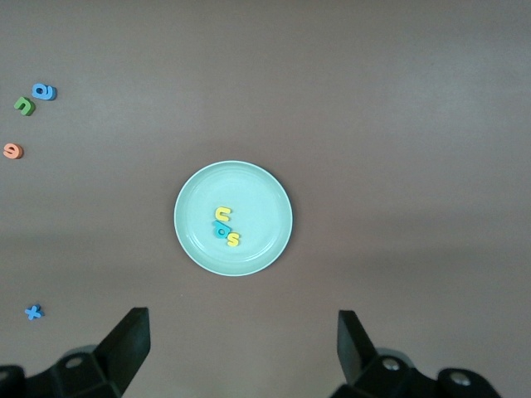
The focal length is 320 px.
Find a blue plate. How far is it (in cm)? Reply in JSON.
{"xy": [242, 186], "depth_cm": 54.8}
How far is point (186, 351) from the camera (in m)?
0.606
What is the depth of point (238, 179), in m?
0.545
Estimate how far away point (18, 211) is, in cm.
56.6
